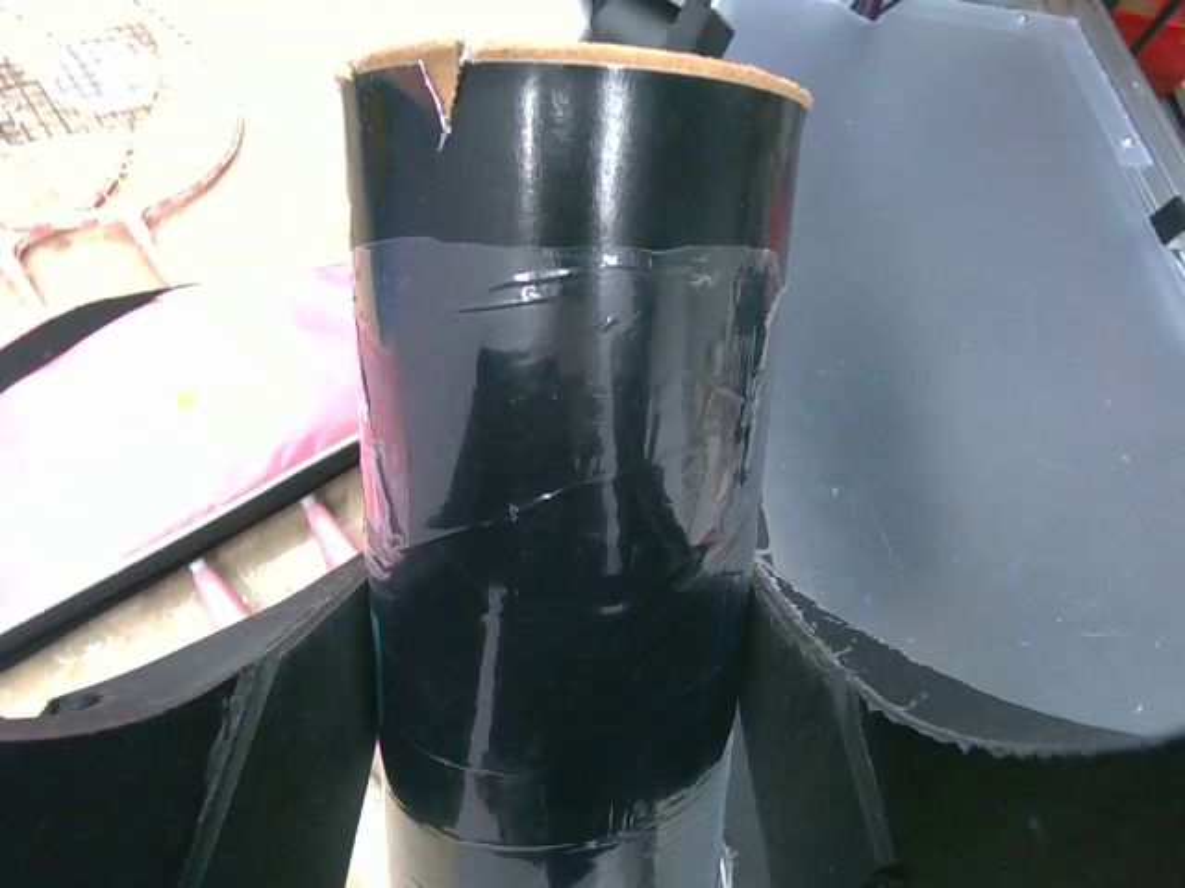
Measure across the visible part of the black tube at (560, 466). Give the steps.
Physical size ≈ 5.6 cm
Edges: (363, 466), (760, 466)
Apparent size = 760 - 363 = 397 px
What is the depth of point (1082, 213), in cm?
57.7
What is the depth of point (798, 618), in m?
0.11
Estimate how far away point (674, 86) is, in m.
0.08
